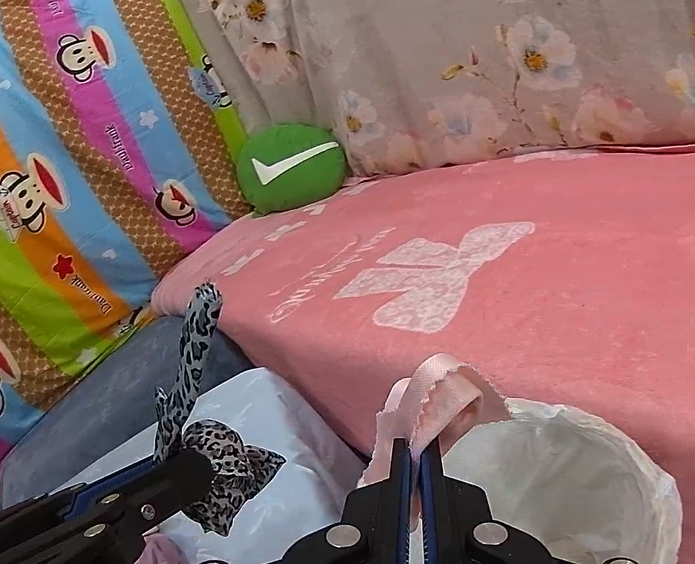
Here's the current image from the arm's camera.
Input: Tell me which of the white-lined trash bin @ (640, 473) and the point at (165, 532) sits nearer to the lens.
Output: The white-lined trash bin @ (640, 473).
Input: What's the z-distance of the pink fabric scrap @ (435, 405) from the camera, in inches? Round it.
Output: 5 inches.
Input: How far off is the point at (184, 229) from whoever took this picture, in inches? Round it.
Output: 48 inches.
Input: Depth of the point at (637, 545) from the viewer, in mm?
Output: 213 millimeters.
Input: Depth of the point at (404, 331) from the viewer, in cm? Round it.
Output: 46 centimeters.
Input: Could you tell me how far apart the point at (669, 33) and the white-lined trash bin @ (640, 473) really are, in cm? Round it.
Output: 77 centimeters.
